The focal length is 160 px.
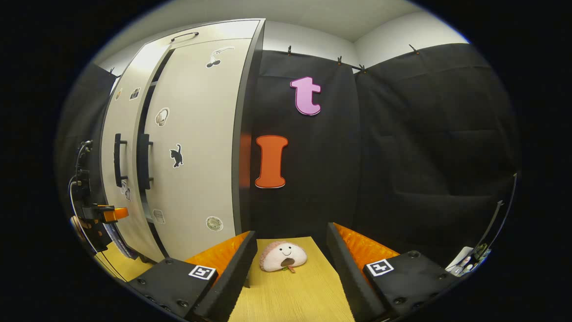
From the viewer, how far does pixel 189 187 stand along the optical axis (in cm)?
30.7

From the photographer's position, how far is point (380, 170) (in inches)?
29.93

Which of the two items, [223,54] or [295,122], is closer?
[223,54]

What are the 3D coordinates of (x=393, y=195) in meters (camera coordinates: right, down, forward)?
(0.565, 0.204, 0.665)

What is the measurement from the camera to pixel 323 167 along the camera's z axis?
84.2cm

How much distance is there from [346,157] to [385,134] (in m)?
0.281

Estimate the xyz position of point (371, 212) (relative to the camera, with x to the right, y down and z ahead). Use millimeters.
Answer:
(502, 337, 769)

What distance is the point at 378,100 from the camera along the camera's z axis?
771mm

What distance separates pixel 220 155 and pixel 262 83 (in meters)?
0.687

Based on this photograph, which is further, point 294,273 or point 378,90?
point 378,90

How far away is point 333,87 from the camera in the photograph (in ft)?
2.848

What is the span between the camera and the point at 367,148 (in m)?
0.855

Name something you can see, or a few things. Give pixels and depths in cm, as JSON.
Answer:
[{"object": "cabinet", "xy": [193, 144], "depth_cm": 30.6}, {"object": "round plush toy", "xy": [282, 257], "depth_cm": 50.9}]

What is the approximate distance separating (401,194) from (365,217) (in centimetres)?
28.5

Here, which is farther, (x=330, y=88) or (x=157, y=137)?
(x=330, y=88)

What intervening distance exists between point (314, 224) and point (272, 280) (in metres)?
0.473

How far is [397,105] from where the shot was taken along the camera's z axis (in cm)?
64.9

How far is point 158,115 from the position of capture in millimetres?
278
